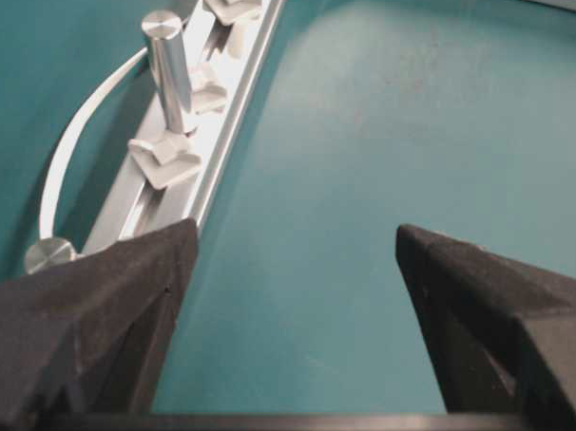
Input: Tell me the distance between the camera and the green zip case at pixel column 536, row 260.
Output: green zip case not found
Input: Find the depth of the surface at column 234, row 226.
Output: around 233 millimetres
Input: Is the camera closer to the surface at column 119, row 179 than to the surface at column 376, row 173?
Output: yep
Input: distance camera the metal peg at pixel column 166, row 68
Output: around 181 millimetres
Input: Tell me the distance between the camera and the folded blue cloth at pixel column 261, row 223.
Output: not in frame
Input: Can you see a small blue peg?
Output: nope
